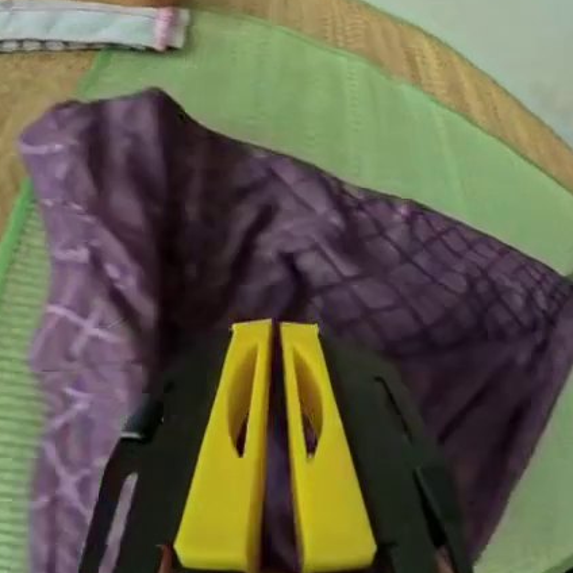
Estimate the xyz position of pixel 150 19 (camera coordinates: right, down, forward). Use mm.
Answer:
(-192, -397, 466)

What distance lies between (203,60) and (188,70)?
42mm

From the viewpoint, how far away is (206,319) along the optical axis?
1.068 ft

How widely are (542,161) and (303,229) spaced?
97.3 centimetres

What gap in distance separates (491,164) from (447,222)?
327mm

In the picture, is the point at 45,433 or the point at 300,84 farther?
the point at 300,84

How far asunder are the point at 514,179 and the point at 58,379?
3.117ft

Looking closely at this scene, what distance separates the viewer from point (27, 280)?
0.945ft

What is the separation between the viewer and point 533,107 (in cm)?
112.7

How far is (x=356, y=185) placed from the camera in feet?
1.67

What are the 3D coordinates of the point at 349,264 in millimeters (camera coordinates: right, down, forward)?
(69, -25, 416)

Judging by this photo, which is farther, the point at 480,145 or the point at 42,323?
the point at 480,145

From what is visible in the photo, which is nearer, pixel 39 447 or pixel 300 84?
pixel 39 447

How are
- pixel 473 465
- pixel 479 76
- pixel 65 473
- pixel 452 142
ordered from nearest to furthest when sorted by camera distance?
pixel 65 473 → pixel 473 465 → pixel 452 142 → pixel 479 76

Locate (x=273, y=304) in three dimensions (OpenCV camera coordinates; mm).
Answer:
(-12, 17, 358)

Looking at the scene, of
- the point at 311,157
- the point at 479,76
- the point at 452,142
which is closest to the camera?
the point at 311,157

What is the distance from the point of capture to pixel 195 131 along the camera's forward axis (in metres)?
0.41

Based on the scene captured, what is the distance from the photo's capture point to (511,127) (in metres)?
0.95

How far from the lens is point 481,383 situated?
0.43 metres

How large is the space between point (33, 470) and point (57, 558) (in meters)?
0.07

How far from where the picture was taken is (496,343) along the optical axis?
494mm

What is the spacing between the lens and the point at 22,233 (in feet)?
0.99

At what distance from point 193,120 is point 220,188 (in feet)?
0.35
